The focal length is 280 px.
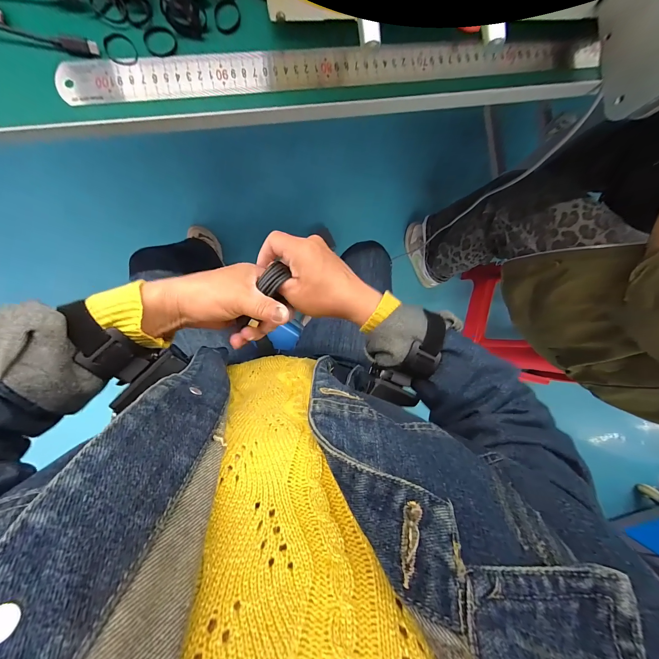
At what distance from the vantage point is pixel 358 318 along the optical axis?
26.8 cm

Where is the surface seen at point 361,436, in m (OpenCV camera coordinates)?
(0.018, 0.062, 0.163)

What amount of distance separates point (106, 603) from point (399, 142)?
107.7 cm

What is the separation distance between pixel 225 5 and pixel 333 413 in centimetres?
37.6

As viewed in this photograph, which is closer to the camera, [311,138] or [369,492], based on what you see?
[369,492]

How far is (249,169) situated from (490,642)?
111.1 centimetres

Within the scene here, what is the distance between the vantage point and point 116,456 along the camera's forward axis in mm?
108

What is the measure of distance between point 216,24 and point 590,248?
0.64 meters

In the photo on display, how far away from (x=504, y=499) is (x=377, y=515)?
8.3 centimetres

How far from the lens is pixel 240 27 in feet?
0.88

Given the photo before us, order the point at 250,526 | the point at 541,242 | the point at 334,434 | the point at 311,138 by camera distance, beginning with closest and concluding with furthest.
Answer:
the point at 250,526
the point at 334,434
the point at 541,242
the point at 311,138

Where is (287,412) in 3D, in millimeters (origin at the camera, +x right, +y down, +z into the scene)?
(-31, 60, 206)

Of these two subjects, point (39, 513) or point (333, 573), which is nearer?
point (39, 513)

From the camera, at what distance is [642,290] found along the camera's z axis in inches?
14.95

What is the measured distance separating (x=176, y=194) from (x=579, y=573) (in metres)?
1.36

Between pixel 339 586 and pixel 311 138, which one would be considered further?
pixel 311 138

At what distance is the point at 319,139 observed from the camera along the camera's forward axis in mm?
907

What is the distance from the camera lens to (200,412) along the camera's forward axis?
0.495 ft

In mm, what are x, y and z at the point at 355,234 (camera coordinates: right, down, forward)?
(96, -351, 1043)

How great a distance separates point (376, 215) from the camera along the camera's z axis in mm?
1004

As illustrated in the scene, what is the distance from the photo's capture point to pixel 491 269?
0.98 m

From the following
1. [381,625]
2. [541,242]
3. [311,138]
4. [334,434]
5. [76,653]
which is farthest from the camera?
[311,138]

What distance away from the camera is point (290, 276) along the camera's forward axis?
259mm
